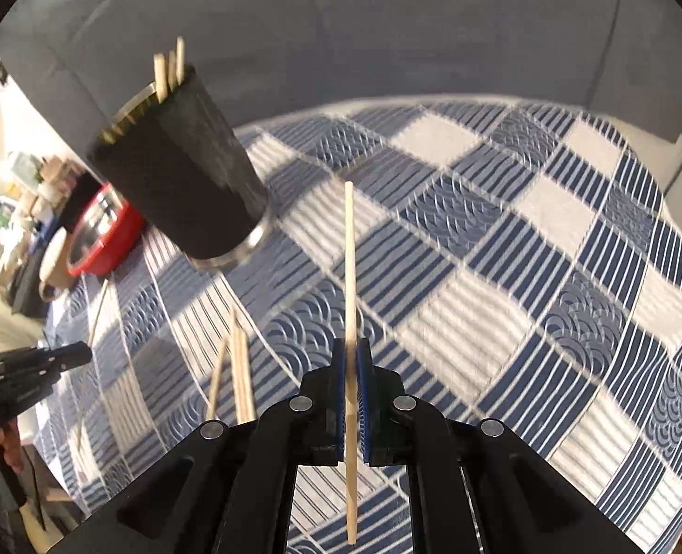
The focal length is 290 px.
[request] Depth of the point at (367, 405) from the viewer? Reply in plain English.
[reply] 76 mm, roughly.
[request] I'd like the distance from the camera to the point at (373, 390). Reply in plain English.
[reply] 83 mm, roughly.
[request] How far away from the viewer does the point at (155, 437) sit? Reply in plain English.
[reply] About 195 mm.
[request] Quick one: depth of the point at (415, 112)? Reply in plain English.
[reply] The point at (415, 112) sits about 296 mm away.
[request] Checking: how far is the point at (435, 284) from my camera right now? Reply in plain English.
[reply] It's about 203 mm away.
